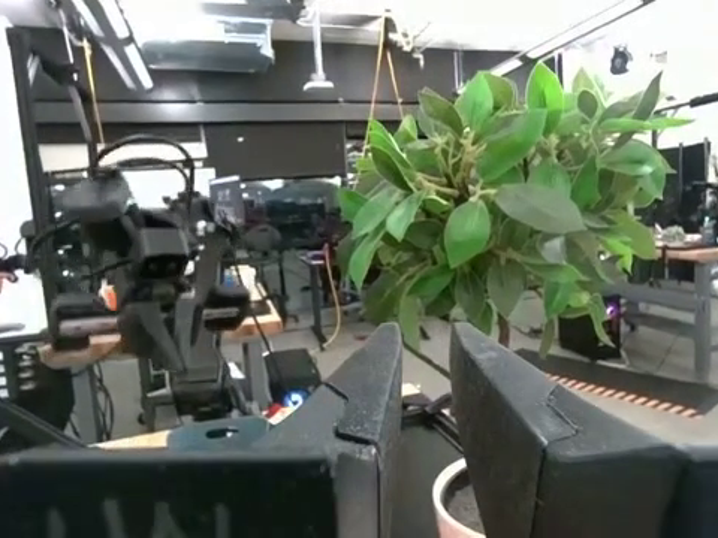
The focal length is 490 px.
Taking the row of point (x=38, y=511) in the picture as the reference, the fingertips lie above it.
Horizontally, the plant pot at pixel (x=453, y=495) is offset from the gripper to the right.
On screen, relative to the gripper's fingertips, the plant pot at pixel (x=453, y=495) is lower.
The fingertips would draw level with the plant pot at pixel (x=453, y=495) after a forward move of 23 cm.
